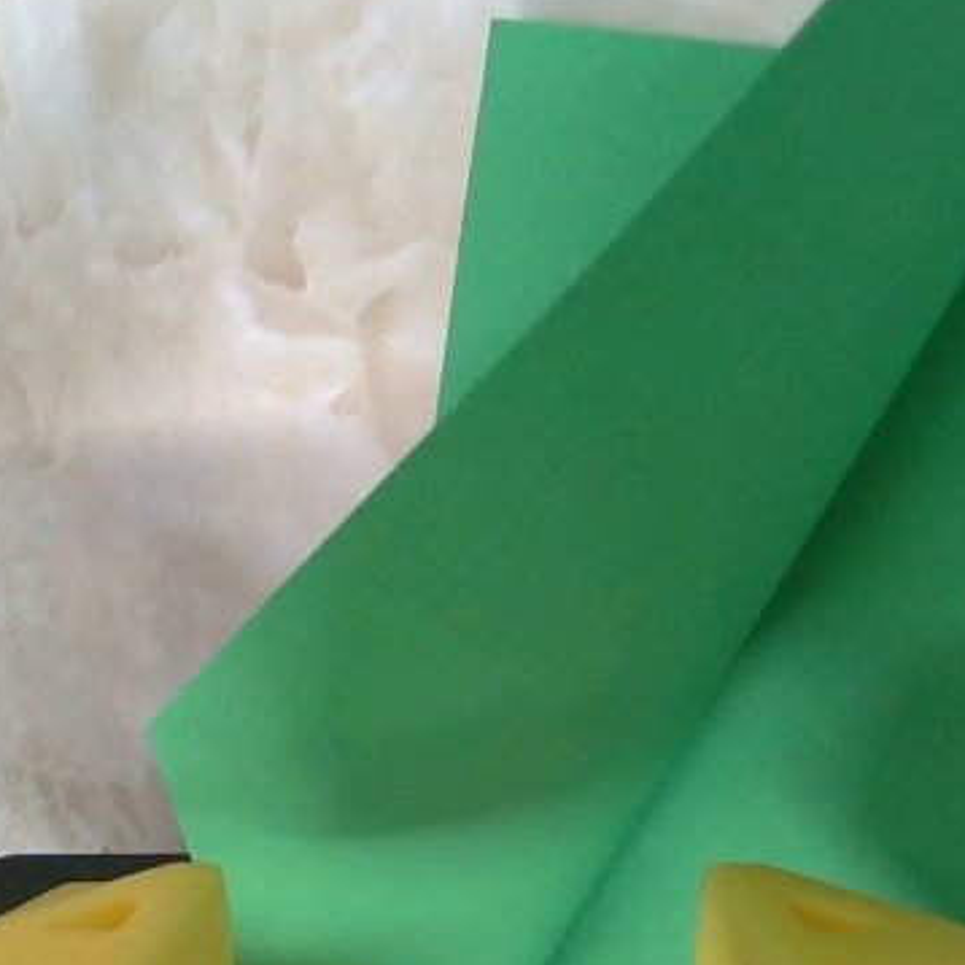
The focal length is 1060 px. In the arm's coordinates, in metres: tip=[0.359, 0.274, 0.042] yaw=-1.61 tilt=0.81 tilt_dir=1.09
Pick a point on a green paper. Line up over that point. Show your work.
Green paper: at (413, 764)
Spot straight below the gripper: (509, 890)
Offset right in the picture ≈ -0.004 m
Offset up in the picture ≈ 0.014 m
Picture right, in the arm's axes = (cos(yaw), sin(yaw)) = (cos(-1.61), sin(-1.61)) = (-0.039, -0.999)
Picture up, in the arm's axes = (-sin(yaw), cos(yaw)) = (0.999, -0.039)
Move = offset right × picture right + offset up × picture up = -0.004 × (-0.039, -0.999) + 0.014 × (0.999, -0.039) = (0.014, 0.003) m
Target = tip + move = (0.359, 0.274) + (0.014, 0.003) = (0.373, 0.277) m
Length of the move = √(0.014² + 0.003²) = 0.014 m
Lined up before moving (within 0.02 m)? 0.014 < 0.02, so yes
